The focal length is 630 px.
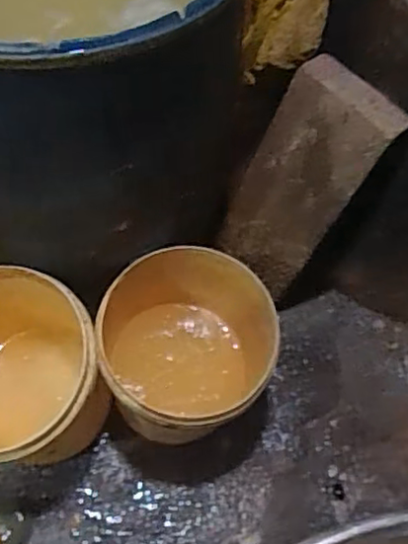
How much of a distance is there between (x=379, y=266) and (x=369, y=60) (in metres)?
0.484

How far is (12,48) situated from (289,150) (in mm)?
620

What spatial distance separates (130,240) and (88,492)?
0.586 metres

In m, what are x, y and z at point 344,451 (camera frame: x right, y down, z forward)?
(0.297, 0.379, 1.424)

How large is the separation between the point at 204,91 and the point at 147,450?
80.5 centimetres

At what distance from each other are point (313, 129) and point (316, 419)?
2.211 feet

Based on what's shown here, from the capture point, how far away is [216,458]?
1428 millimetres

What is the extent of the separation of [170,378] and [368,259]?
48.9 cm

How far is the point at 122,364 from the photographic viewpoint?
4.426 feet

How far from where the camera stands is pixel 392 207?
3.899 feet

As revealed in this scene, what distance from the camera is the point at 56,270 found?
1.116 metres

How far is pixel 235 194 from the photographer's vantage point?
52.17 inches

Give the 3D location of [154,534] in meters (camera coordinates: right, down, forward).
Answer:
(-0.105, 0.524, 1.330)

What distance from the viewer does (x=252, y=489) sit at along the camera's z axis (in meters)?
1.369

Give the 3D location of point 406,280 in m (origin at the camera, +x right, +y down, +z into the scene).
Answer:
(0.431, 0.012, 1.388)

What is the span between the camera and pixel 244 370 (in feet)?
4.483

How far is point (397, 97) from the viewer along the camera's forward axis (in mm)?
1022

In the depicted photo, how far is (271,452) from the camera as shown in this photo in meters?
1.411
